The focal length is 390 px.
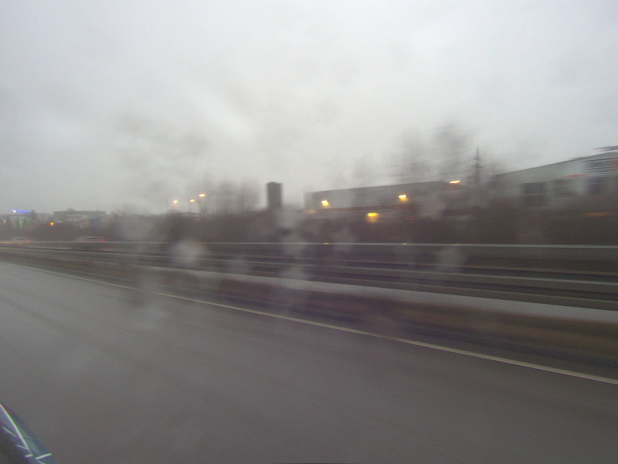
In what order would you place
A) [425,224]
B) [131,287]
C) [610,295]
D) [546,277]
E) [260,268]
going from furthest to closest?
[425,224] > [131,287] > [260,268] > [546,277] > [610,295]

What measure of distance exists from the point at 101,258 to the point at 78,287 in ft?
14.3

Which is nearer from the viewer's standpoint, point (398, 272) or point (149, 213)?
point (398, 272)

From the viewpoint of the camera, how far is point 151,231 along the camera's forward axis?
44.2 metres

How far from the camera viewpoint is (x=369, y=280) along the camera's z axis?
262 inches

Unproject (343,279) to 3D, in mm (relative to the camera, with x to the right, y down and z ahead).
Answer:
(633, 856, 7108)

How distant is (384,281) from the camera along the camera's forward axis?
6.49m

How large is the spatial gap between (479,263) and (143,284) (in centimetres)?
960

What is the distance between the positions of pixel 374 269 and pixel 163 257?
8.31 metres

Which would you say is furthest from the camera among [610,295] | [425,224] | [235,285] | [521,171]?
[521,171]

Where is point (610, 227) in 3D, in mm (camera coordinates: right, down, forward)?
(12327, -178, 15496)

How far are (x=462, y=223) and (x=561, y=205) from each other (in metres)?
4.88

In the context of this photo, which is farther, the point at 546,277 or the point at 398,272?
the point at 398,272

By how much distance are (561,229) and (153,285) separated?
16.8m

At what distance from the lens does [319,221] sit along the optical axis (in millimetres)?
33413

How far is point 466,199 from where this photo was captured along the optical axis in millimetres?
21031

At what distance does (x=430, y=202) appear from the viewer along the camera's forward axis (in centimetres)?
2190

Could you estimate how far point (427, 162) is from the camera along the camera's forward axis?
26.0 meters

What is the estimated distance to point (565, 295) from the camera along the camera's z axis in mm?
4742

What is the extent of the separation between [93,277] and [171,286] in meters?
5.26

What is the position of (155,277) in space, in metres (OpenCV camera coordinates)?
(-4.67, 1.33, 11.80)

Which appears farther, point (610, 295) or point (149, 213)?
point (149, 213)

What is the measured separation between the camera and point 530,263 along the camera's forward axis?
17.4ft
